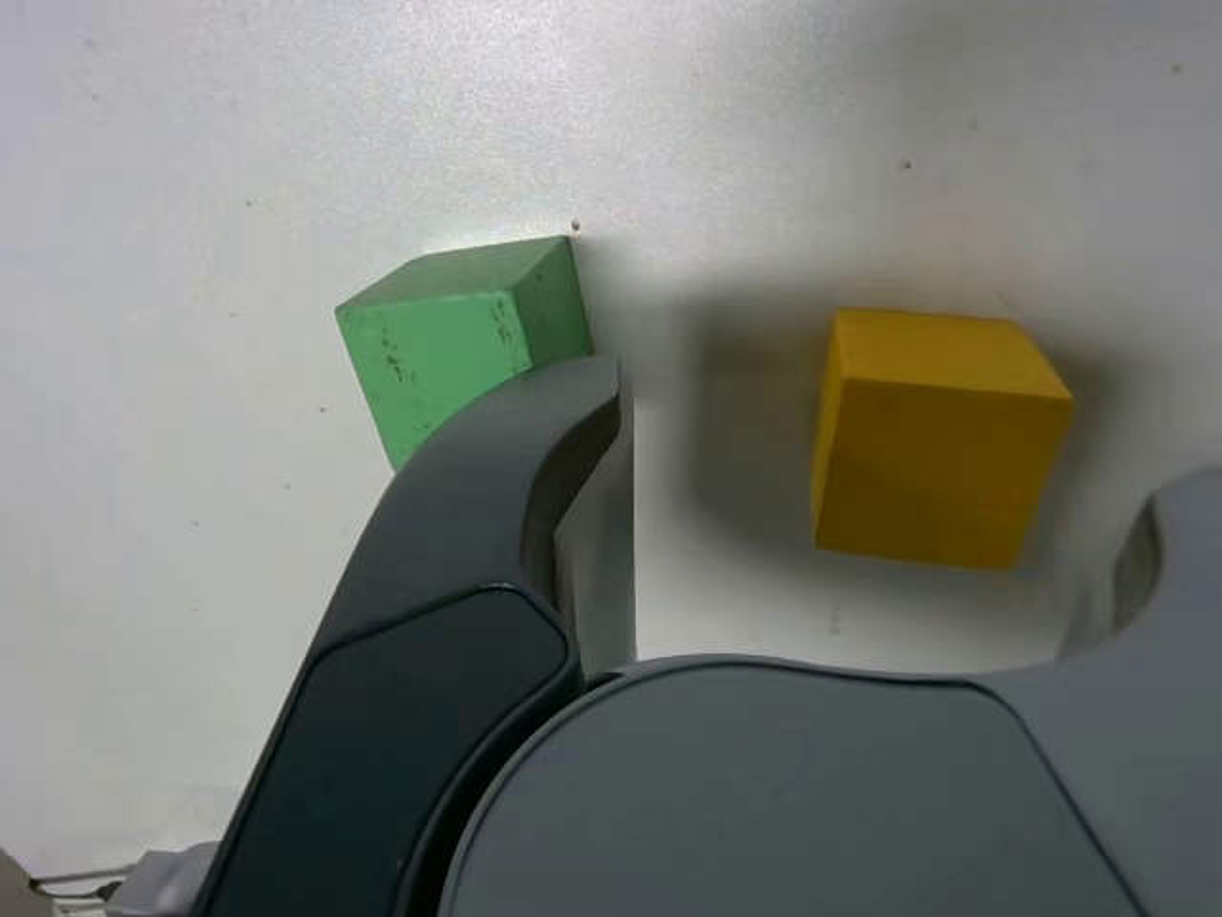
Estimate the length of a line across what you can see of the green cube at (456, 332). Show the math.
Real span ≈ 5.2 cm
Edges: (364, 389), (571, 263)
Span in pixels = √((571 - 364)² + (389 - 263)²) = 242 px
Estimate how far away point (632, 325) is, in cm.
17.6
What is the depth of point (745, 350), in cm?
17.3
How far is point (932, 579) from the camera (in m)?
0.195
